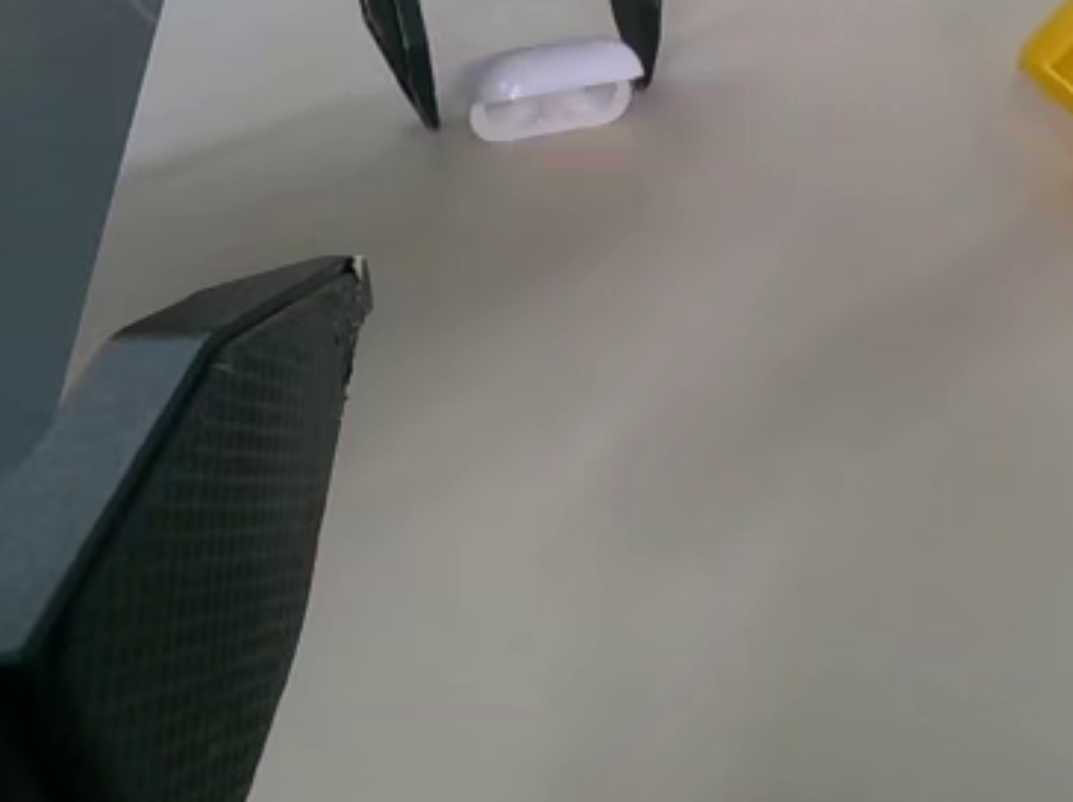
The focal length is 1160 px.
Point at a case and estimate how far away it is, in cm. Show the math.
Location: (557, 83)
Edges: (472, 103), (643, 74)
Size in the image = √((643 - 472)² + (103 - 74)²) = 173 px
Physical size ≈ 5.9 cm
Depth = focal length · physical size / size in the image = 1160 · 5.9 / 173 = 39.6 cm
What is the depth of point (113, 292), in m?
0.319
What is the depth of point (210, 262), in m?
0.332
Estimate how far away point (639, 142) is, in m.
0.392
